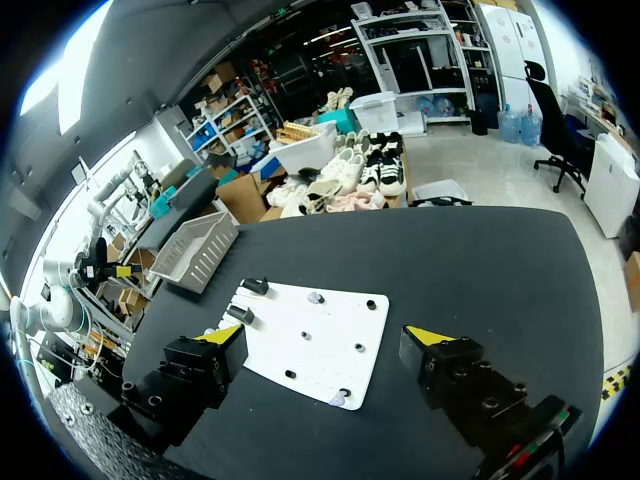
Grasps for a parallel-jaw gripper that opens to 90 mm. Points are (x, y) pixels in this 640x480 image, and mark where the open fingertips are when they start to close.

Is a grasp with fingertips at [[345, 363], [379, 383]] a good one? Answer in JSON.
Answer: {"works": false, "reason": "misses"}

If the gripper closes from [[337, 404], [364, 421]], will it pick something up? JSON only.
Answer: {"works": false, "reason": "finger_hits_object"}

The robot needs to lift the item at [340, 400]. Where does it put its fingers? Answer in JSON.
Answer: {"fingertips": [[330, 390], [356, 406]]}

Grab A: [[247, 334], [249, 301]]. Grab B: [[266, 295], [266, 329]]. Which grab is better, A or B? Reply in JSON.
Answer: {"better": "A", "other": "slips"}

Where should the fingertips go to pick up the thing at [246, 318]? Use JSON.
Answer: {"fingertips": [[236, 327], [246, 304]]}

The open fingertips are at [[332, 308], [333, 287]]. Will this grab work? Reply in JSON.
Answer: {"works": false, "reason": "misses"}

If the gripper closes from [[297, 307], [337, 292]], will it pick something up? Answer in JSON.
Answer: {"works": true}

